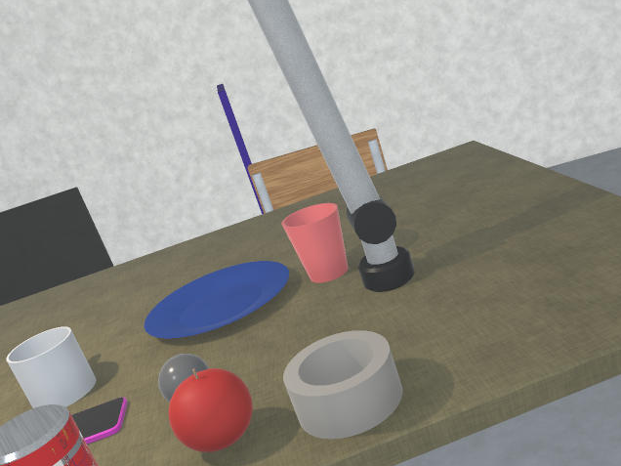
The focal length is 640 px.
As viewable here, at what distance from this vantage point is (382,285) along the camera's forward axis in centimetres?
82.4

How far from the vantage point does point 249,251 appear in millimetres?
1153

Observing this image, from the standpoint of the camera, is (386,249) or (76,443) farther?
(386,249)

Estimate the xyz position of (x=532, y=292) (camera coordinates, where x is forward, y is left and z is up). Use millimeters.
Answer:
(708, -250, -67)

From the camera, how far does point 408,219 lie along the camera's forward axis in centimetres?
105.0

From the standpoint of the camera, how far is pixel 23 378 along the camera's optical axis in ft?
2.641

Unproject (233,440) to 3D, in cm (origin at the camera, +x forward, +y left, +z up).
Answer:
(60.9, 7.2, -19.5)

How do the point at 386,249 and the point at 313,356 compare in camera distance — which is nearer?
the point at 313,356

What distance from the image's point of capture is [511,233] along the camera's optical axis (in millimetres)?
873

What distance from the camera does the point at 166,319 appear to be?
0.951 m

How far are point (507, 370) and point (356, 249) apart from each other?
1.421 ft

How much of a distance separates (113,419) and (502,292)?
0.463 meters

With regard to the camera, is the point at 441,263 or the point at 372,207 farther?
the point at 441,263

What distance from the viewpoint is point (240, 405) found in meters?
0.607

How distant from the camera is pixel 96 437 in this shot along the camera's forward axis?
2.348 ft

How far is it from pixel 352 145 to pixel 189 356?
1.029ft

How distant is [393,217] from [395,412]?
11.10 inches
